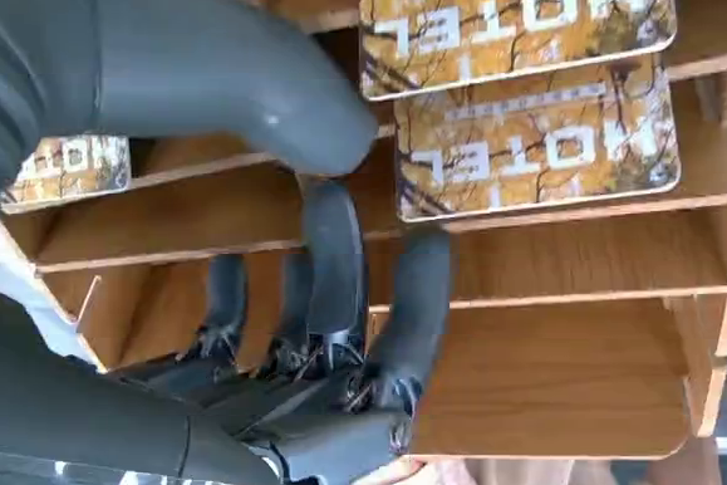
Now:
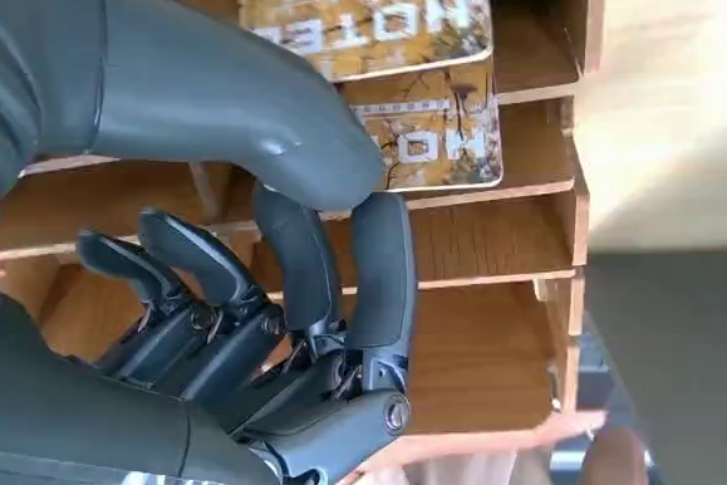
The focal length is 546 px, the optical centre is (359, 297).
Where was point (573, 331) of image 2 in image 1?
[721, 351]
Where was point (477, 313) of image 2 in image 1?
[596, 323]
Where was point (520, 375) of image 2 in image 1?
[647, 394]
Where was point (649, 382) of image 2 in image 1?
out of view
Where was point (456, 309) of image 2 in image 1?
[571, 318]
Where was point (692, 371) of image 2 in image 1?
out of view
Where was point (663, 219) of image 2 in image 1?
out of view
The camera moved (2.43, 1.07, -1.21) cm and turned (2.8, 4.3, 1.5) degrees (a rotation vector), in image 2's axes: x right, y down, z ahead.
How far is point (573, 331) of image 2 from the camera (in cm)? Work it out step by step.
Match in image 1: (721, 351)
Lens distortion: small
Without the rotation = (721, 351) rotated by (-2.8, -4.3, -1.5) degrees = (668, 366)
Disparity in x = 668 - 573 = 95 px
Pixels from centre = 668 - 359 = 309 px
Depth = (focal length · move right - pixels from centre · move ahead) / disparity = (546 · 2.43 - 309 · (-1.21)) / 95 = (1326.78 - (-373.89)) / 95 = 1700.67 / 95 = 17.9 cm
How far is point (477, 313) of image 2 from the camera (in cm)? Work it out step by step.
Match in image 1: (596, 323)
Lens distortion: small
Without the rotation = (596, 323) rotated by (-2.8, -4.3, -1.5) degrees = (550, 343)
Disparity in x = 550 - 477 = 73 px
Pixels from centre = 550 - 359 = 191 px
Depth = (focal length · move right - pixels from centre · move ahead) / disparity = (546 · 2.43 - 191 · (-1.21)) / 73 = (1326.78 - (-231.11)) / 73 = 1557.89 / 73 = 21.3 cm
